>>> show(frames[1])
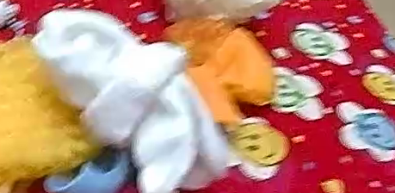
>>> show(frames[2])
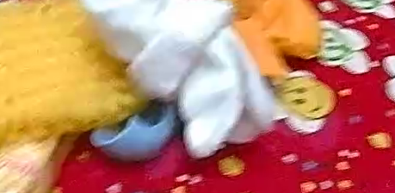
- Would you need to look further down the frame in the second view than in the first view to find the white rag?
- No.
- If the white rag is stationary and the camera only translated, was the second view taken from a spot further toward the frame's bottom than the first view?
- Yes.
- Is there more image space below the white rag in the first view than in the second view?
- No.
